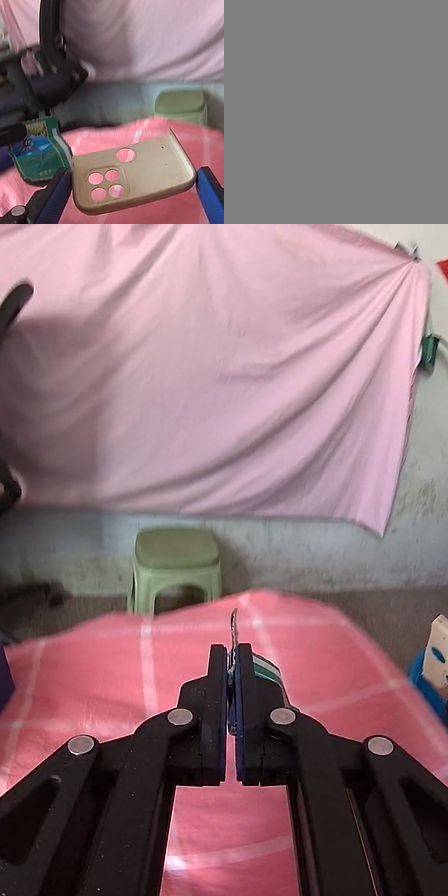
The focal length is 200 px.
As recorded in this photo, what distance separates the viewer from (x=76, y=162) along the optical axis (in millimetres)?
128

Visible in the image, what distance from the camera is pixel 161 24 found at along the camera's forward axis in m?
0.835

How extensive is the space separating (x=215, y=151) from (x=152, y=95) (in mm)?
856

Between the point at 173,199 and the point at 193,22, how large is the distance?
2.683 ft

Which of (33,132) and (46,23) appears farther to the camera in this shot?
(46,23)

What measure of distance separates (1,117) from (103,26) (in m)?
0.664

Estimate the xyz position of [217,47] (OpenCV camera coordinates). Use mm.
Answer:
(467, -297, 762)

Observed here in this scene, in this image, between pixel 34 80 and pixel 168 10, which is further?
pixel 34 80

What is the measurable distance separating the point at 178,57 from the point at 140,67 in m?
0.204

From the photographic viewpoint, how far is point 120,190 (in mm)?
108

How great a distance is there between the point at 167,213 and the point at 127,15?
0.916 meters

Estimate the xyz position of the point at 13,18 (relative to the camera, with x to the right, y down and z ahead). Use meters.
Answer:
(-0.697, -0.651, 1.132)

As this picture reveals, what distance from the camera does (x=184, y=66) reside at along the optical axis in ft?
2.892

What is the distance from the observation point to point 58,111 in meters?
1.464

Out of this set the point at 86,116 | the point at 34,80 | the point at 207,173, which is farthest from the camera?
the point at 86,116

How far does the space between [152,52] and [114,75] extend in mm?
251

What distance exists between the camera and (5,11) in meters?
1.085

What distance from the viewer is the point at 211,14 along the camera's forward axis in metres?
0.700

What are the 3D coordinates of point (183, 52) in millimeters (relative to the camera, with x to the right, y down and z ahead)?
(328, -282, 845)

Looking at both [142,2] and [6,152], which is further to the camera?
[142,2]

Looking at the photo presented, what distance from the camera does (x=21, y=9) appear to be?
108.6 cm

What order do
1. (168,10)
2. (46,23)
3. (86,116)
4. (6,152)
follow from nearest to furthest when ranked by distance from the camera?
1. (6,152)
2. (46,23)
3. (168,10)
4. (86,116)

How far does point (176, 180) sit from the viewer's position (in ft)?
0.346
